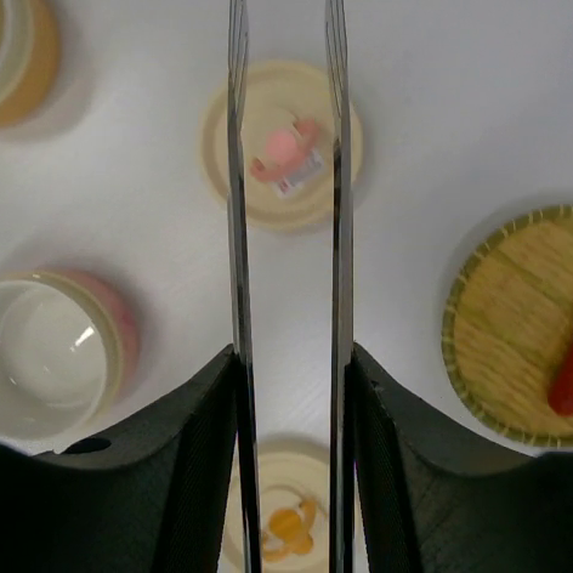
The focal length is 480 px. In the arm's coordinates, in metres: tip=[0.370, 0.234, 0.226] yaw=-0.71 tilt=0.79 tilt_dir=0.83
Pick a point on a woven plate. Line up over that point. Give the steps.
Woven plate: pixel (511, 317)
Going straight down, the gripper lands at: (288, 289)
Error right in the image ≈ 0.164 m
Error up in the image ≈ -0.019 m
Image right, in the arm's axes = (cos(yaw), sin(yaw)) = (cos(-0.71), sin(-0.71)) = (0.758, -0.652)
Image up, in the arm's axes = (-sin(yaw), cos(yaw)) = (0.652, 0.758)
Move = error right × image right + error up × image up = 0.164 × (0.758, -0.652) + (-0.019) × (0.652, 0.758) = (0.112, -0.121) m
Target = tip + move = (0.370, 0.234) + (0.112, -0.121) = (0.482, 0.113) m
Distance to move = √(0.112² + (-0.121)²) = 0.165 m
Lined up before moving (within 0.02 m)? 0.165 ≥ 0.02, so no
